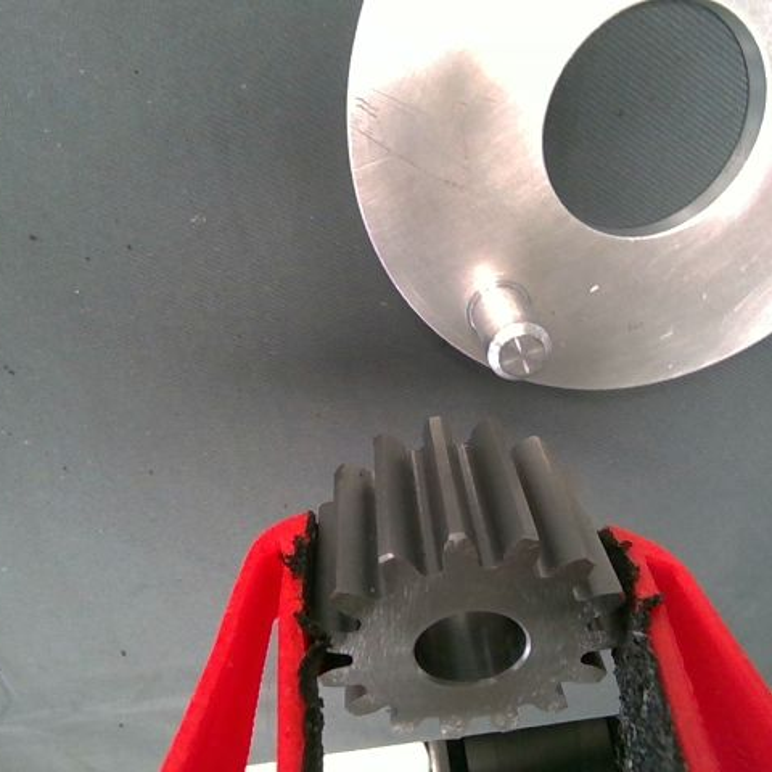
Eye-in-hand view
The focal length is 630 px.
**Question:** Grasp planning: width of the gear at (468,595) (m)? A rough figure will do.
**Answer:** A gripper closing on the gear at (468,595) needs an opening of about 0.04 metres.

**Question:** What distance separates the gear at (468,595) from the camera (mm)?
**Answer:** The estimated depth of the gear at (468,595) from the camera is 78 millimetres.

